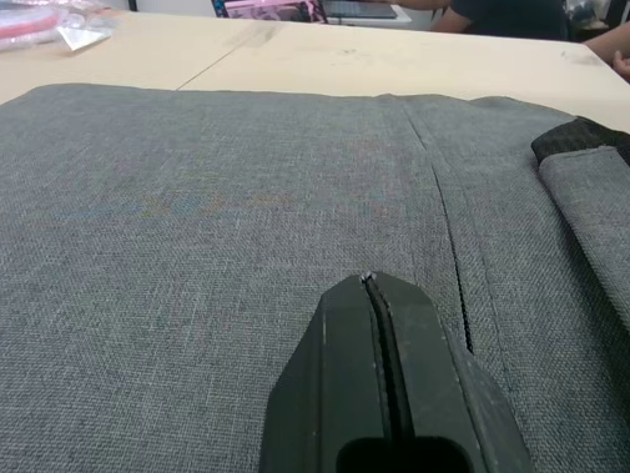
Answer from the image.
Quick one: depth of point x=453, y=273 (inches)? Estimated at 4.4 inches.
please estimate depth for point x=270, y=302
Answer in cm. I'd say 10.8 centimetres.
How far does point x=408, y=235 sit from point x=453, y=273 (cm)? approx 1.9 centimetres
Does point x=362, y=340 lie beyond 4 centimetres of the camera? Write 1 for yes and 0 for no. 1
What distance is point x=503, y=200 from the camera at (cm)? Somewhere near 14.2 centimetres.
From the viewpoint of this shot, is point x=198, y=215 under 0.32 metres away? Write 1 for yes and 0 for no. 1
